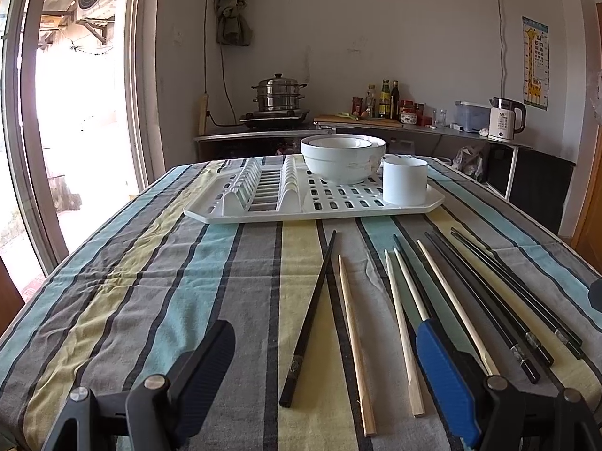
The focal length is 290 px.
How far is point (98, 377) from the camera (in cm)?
14.9
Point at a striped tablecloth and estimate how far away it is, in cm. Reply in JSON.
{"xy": [149, 281], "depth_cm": 26.2}
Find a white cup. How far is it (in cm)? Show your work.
Pixel: (405, 181)
Edge pixels: (382, 180), (427, 180)
Size in pixels = 427 - 382 = 45 px
Actual size ≈ 6.5 cm
Depth = focal length · actual size / size in pixels = 290 · 6.5 / 45 = 41.9 cm
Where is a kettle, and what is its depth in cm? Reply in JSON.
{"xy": [506, 118], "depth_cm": 117.3}
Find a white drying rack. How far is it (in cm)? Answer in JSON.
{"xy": [215, 212], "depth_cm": 39.0}
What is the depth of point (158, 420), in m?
0.052
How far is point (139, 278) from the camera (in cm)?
26.4
